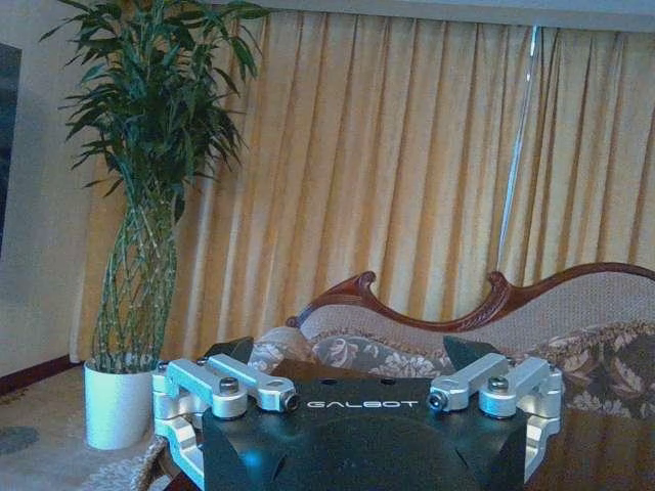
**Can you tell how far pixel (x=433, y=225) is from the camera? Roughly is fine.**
230cm

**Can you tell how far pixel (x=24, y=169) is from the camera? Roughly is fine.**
204cm

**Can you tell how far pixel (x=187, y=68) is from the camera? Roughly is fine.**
191cm

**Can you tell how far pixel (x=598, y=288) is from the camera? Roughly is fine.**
168cm

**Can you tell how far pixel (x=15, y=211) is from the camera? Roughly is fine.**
203cm

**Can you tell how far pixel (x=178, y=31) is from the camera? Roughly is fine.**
178cm

